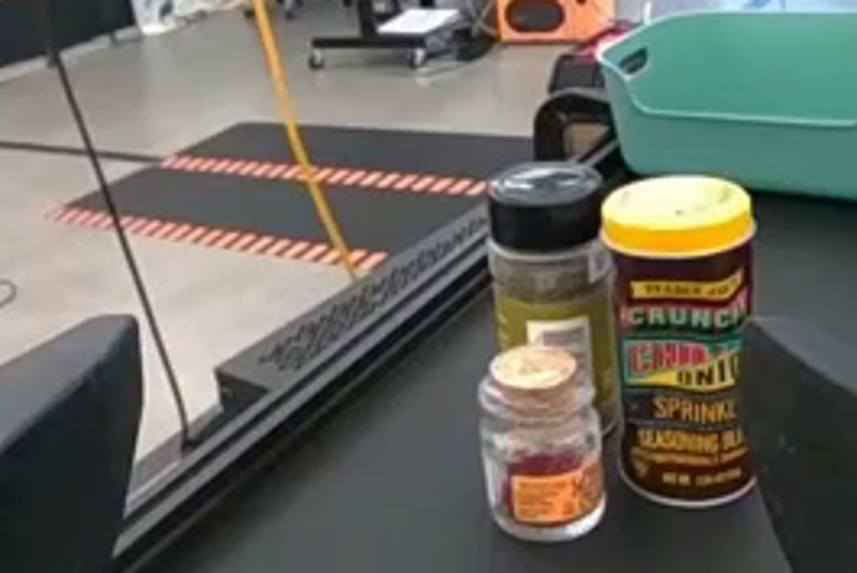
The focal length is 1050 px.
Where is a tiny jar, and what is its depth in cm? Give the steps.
Pixel: (544, 438)
Endpoints: (537, 346), (547, 537)
Span in the image = √((547 - 537)² + (537 - 346)²) = 191 px
True span ≈ 6.6 cm
Depth = focal length · true span / span in the image = 1050 · 6.6 / 191 = 36.3 cm
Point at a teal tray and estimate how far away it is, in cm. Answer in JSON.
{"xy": [852, 134], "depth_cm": 56.8}
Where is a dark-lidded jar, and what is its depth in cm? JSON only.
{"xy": [551, 263], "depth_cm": 38.9}
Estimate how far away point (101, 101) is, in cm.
476.8
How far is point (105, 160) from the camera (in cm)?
390.8
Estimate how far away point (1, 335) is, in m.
2.641
